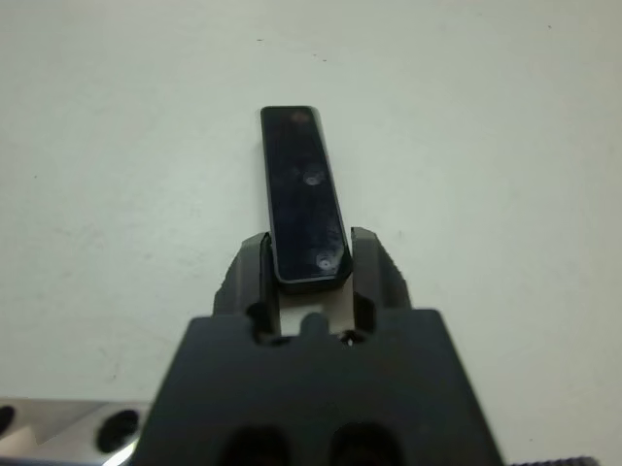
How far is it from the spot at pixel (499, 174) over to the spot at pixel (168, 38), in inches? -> They're about 8.5 inches apart.
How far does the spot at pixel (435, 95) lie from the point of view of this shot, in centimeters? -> Its depth is about 17.9 centimeters.
